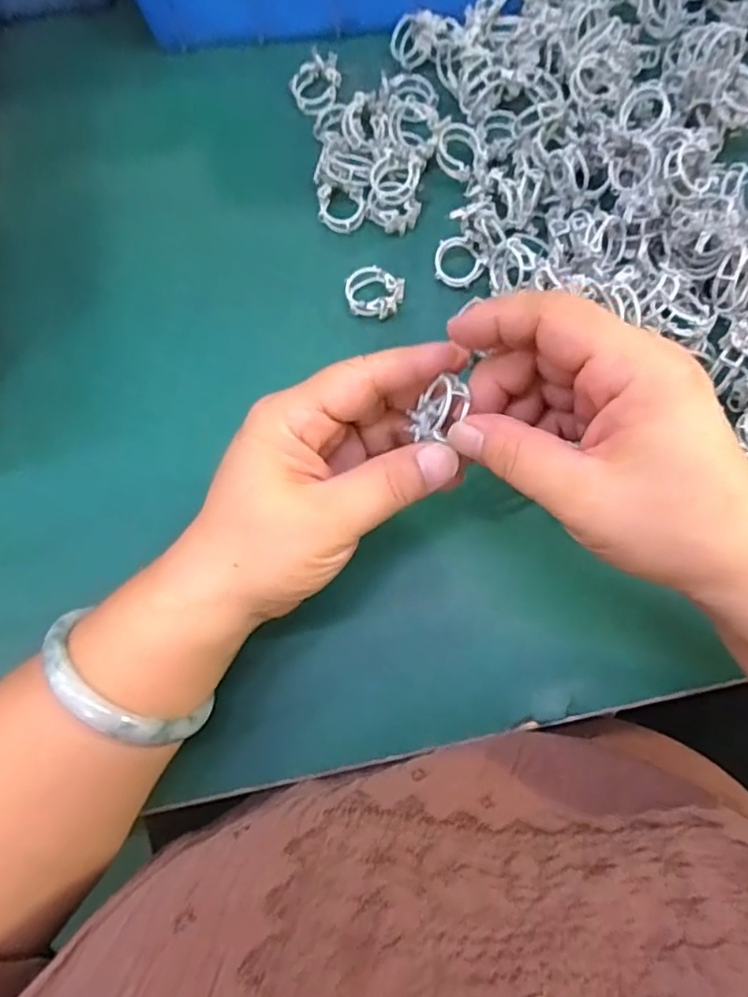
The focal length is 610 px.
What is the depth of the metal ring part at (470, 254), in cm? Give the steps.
Endpoints: (459, 236), (459, 288)
True size ~ 2.8 cm
Apparent size = 288 - 236 = 52 px
Distance = focal length * true size / apparent size = 610 * 2.8 / 52 = 32.8 cm
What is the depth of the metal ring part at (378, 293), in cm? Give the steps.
Endpoints: (344, 293), (404, 293)
True size ~ 3.2 cm
Apparent size = 404 - 344 = 60 px
Distance = focal length * true size / apparent size = 610 * 3.2 / 60 = 32.5 cm
